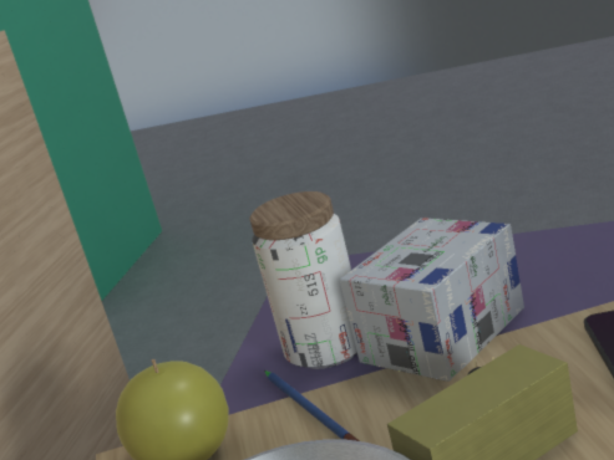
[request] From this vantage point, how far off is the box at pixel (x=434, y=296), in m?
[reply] Looks like 0.646 m.
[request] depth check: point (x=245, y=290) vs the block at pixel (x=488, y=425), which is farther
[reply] It would be point (x=245, y=290).
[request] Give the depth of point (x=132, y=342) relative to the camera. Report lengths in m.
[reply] Point (x=132, y=342) sits about 2.591 m away.
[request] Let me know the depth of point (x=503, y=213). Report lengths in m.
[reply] It's 2.836 m away.
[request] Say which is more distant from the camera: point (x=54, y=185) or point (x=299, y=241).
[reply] Point (x=54, y=185), it's more distant.
